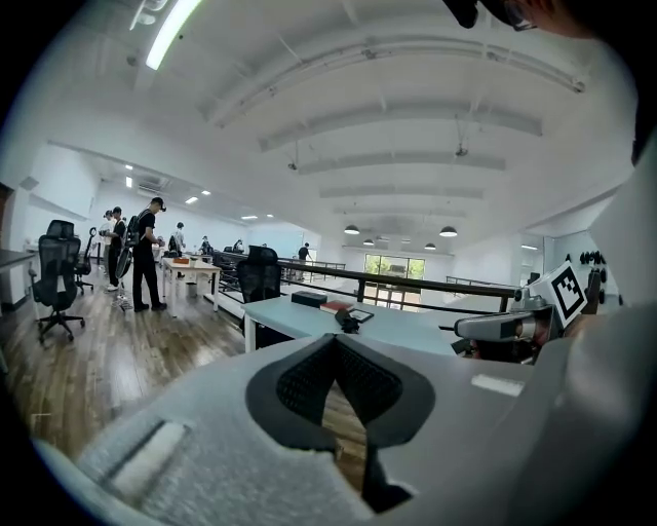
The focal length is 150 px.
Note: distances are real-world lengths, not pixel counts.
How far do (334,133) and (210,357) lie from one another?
4.095 metres

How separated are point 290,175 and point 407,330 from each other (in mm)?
4702

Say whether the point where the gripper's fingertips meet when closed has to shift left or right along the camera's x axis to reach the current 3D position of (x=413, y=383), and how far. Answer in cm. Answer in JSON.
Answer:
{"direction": "right", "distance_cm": 2.5}

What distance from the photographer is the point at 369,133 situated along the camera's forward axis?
258.2 centimetres

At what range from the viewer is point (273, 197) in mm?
3814

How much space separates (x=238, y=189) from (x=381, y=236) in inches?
227.09

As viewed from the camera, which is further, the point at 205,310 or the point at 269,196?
the point at 269,196

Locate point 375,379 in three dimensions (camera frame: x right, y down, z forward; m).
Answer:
(0.022, 0.059, 0.063)

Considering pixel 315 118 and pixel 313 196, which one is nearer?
pixel 315 118

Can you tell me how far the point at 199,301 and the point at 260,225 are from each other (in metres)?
3.676

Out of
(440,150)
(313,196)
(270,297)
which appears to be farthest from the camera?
(313,196)

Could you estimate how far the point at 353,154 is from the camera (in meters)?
3.387

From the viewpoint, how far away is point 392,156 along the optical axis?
318.5 centimetres

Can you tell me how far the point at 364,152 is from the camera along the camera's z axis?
10.662 feet

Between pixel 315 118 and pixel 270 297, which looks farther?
pixel 315 118

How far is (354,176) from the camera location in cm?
424.2

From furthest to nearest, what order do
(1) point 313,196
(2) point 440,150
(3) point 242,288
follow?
(1) point 313,196
(2) point 440,150
(3) point 242,288

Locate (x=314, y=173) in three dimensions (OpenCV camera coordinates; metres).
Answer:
(-0.461, -2.513, 4.195)

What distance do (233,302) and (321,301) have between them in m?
2.230

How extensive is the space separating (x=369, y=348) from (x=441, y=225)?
690.4 cm

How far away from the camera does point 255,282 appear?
1286 mm

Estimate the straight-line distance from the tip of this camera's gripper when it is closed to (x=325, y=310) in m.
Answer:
0.957

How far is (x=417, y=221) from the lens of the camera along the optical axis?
5693 mm

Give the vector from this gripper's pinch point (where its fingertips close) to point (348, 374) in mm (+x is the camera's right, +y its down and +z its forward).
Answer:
(3, 20, -26)

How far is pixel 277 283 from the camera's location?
5.046 ft

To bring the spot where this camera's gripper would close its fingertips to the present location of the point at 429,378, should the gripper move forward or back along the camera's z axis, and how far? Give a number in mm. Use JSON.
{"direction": "back", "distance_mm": 62}

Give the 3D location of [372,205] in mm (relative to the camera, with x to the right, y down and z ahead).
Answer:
(1580, -1992, 5577)
